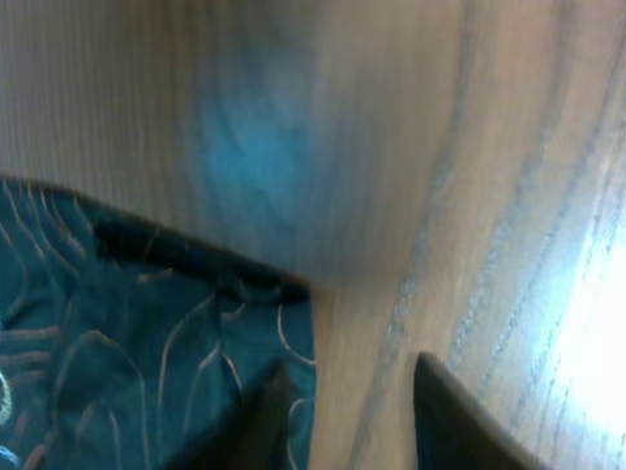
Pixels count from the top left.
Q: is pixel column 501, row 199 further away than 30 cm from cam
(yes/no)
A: No.
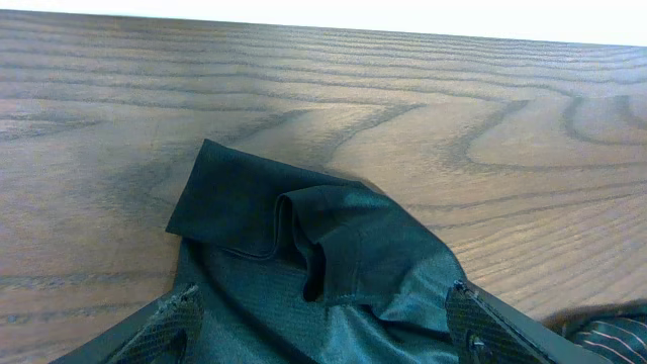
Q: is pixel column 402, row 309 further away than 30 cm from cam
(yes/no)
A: No.
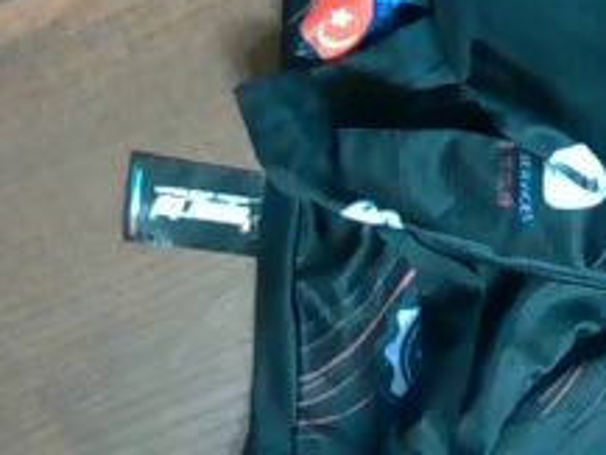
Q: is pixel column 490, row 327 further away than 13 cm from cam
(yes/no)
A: Yes.
